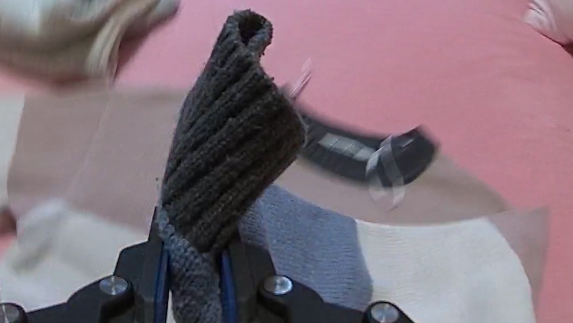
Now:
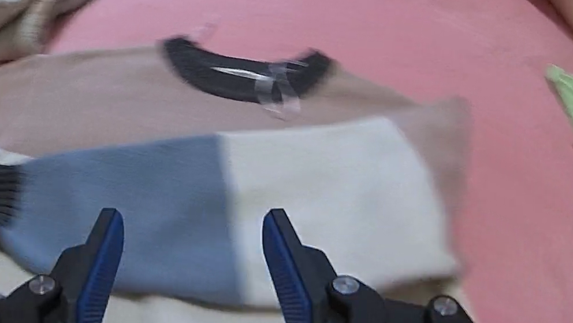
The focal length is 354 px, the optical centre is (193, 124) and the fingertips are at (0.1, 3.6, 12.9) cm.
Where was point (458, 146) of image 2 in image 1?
[543, 254]
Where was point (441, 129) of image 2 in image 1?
[535, 240]
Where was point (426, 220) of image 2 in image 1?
out of view
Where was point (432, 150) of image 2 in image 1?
[529, 263]
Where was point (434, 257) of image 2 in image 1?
out of view
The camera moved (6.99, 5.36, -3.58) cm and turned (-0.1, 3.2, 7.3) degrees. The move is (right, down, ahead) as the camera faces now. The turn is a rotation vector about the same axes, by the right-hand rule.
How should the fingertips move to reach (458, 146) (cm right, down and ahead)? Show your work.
Match in image 1: (543, 254)
Lens distortion: too large to triangulate
Depth ≈ 24.6 cm
Right of the camera ≈ 23.3 cm
Down from the camera ≈ 1.9 cm
Offset = (right, down, depth) - fingertips = (23.3, 1.9, 24.6) - (0.1, 3.6, 12.9) = (23.2, -1.7, 11.7) cm
If I closed now, would that point be between the fingertips? no
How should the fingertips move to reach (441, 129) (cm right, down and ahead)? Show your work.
Match in image 1: (535, 240)
Lens distortion: too large to triangulate
Depth ≈ 26.0 cm
Right of the camera ≈ 22.2 cm
Down from the camera ≈ 0.4 cm
Offset = (right, down, depth) - fingertips = (22.2, 0.4, 26.0) - (0.1, 3.6, 12.9) = (22.1, -3.2, 13.1) cm
If I closed now, would that point be between the fingertips? no
